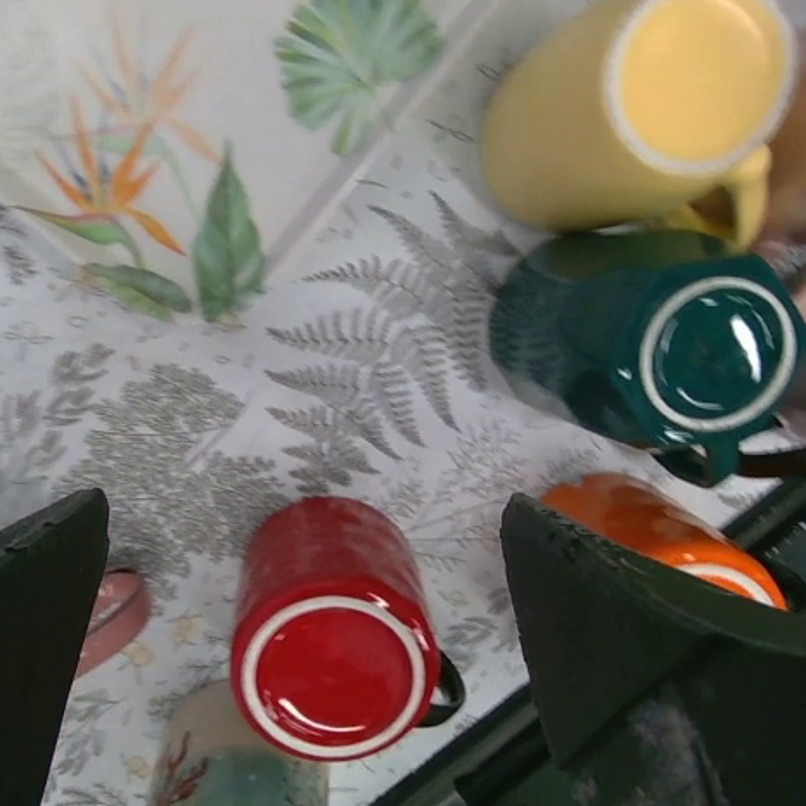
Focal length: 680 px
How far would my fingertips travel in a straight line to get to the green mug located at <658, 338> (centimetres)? 12.7 cm
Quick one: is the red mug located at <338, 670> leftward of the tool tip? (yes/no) No
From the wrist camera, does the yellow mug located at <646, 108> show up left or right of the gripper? Right
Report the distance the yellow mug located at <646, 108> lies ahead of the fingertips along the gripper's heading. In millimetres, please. 117 mm
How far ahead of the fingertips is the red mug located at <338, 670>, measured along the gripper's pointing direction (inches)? 0.5 in
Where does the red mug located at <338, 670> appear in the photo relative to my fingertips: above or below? Below
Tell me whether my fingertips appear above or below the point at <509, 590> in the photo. Above
